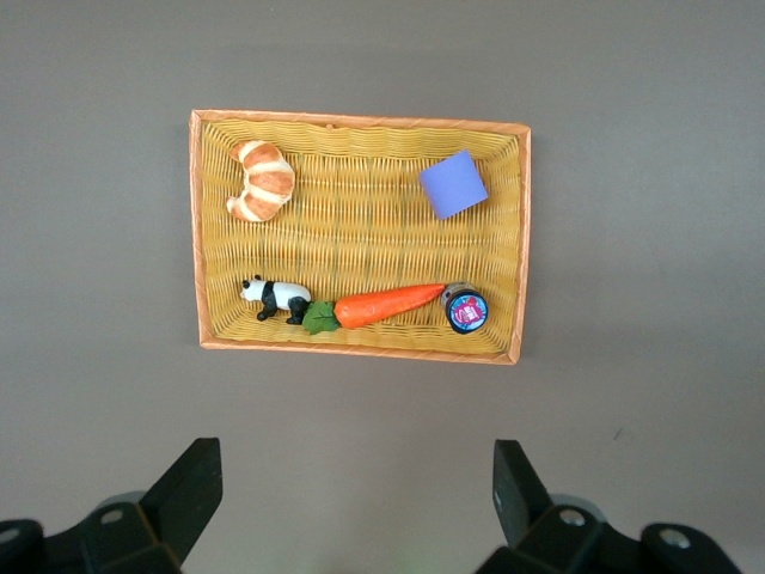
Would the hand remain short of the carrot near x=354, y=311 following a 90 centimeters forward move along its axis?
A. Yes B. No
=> B
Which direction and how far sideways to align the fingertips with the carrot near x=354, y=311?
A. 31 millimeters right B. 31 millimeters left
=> B
